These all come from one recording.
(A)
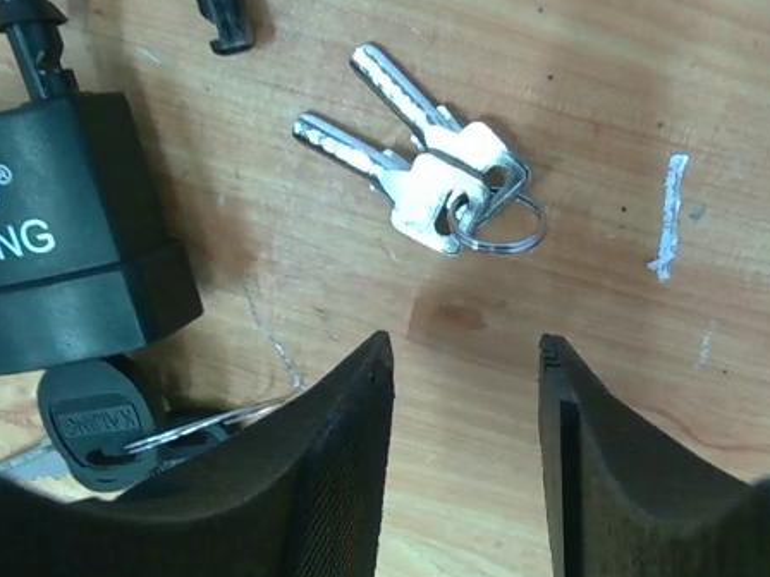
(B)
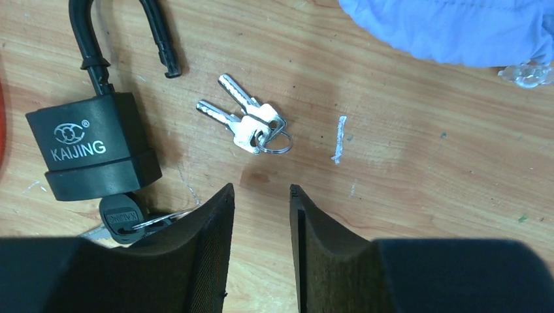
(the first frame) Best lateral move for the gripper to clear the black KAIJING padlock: right.
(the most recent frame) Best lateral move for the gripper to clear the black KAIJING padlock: right.
